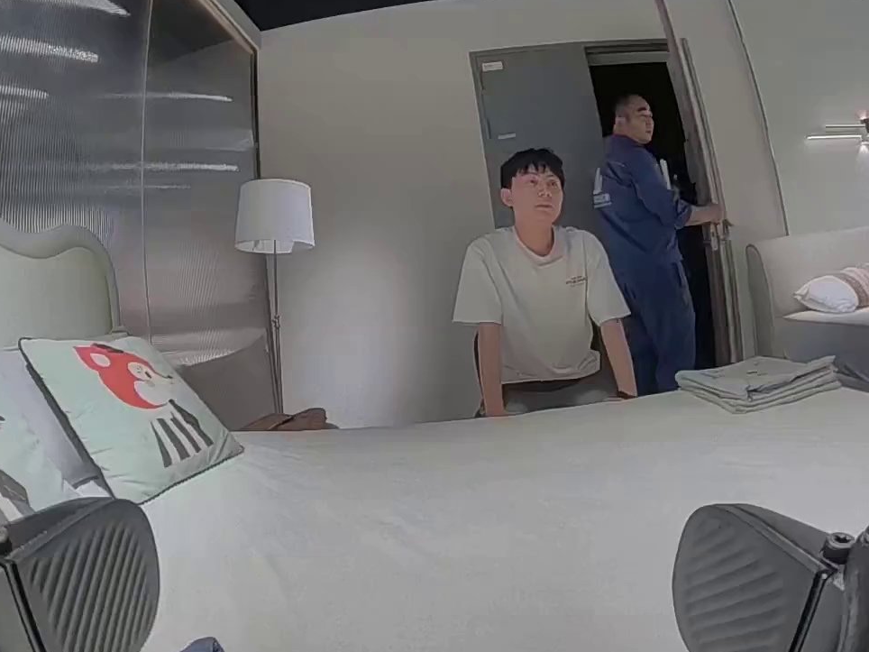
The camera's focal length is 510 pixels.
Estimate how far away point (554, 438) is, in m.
0.997
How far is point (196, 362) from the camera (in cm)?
203.7
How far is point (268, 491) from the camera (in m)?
0.844
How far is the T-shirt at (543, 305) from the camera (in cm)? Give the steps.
Real span ~ 50.8 cm
Edges: (456, 305), (626, 305)
Apparent span = 626 - 456 = 170 px
Depth = focal length * real span / apparent span = 510 * 50.8 / 170 = 152.4 cm
